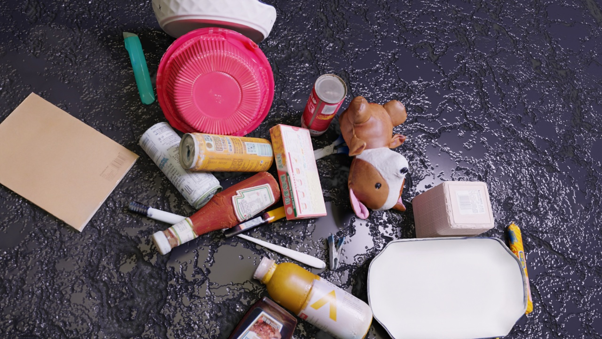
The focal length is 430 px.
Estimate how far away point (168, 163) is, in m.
0.67
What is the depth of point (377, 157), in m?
0.66
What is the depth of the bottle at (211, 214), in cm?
67.1
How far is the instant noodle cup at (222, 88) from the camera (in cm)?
69.2
